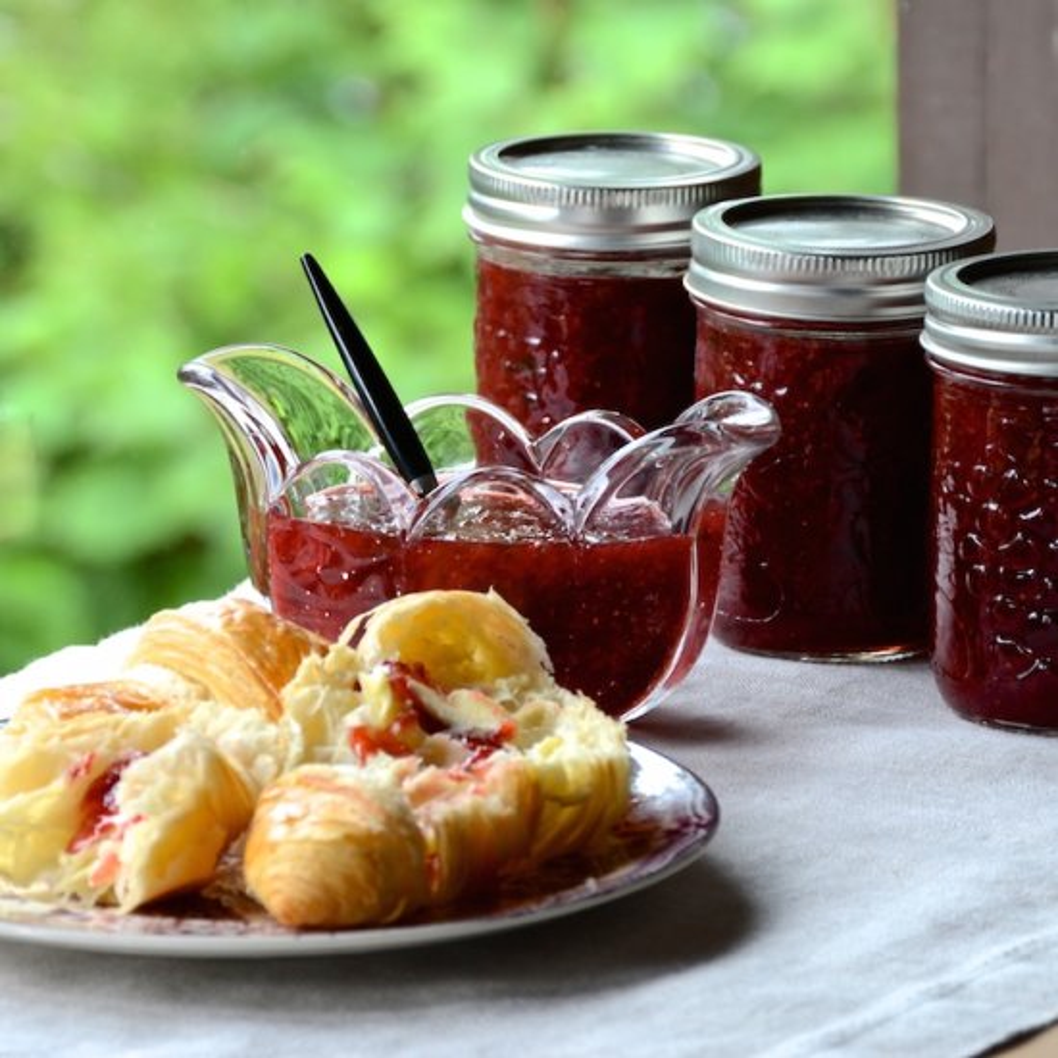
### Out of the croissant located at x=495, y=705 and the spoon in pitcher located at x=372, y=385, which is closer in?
From the camera's viewpoint, the closer of the croissant located at x=495, y=705 and the spoon in pitcher located at x=372, y=385 is the croissant.

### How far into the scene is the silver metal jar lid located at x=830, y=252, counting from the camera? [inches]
The z-distance from the camera to the silver metal jar lid located at x=830, y=252 is 34.1 inches.

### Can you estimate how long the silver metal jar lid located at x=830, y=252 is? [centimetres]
Tip to tip, the silver metal jar lid located at x=830, y=252 measures about 6.9 centimetres.

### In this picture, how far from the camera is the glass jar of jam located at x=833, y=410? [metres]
From the viewpoint of this photo, the glass jar of jam located at x=833, y=410 is 0.871 metres away.

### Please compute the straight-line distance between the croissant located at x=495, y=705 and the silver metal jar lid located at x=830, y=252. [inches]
The real-world distance between the croissant located at x=495, y=705 and the silver metal jar lid located at x=830, y=252 is approximately 6.7 inches.

